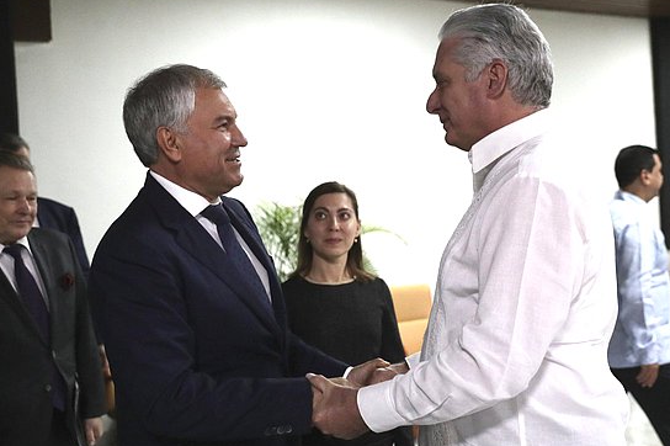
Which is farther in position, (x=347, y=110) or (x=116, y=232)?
(x=347, y=110)

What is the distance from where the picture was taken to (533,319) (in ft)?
5.65

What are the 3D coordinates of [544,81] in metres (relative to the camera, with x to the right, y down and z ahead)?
(0.42, -0.28, 1.90)

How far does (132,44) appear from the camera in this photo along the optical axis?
22.9ft

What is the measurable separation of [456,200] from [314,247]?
16.6ft

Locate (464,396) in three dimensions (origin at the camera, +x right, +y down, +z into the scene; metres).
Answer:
(0.24, 0.32, 1.75)

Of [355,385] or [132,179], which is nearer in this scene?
[355,385]

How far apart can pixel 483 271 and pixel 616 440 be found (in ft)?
1.48

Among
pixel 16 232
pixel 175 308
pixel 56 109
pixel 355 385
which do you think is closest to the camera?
pixel 175 308

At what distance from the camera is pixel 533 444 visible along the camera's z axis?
181 centimetres

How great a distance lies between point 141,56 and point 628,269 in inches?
160

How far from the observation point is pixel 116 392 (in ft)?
6.63

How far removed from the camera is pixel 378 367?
7.56ft

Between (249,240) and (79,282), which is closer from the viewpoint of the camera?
(249,240)

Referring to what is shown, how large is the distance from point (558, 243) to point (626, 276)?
2898 millimetres

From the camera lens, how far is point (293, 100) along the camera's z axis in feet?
25.2

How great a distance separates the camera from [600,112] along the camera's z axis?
30.7 ft

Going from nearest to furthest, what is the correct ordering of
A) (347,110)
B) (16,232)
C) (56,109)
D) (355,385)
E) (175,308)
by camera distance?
1. (175,308)
2. (355,385)
3. (16,232)
4. (56,109)
5. (347,110)

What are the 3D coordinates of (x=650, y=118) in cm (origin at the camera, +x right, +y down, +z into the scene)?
(325, -107, 976)

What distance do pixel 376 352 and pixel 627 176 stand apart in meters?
1.91

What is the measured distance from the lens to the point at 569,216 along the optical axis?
5.67 feet

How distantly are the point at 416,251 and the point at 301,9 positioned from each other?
7.43 ft

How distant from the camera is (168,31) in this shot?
7.12 m
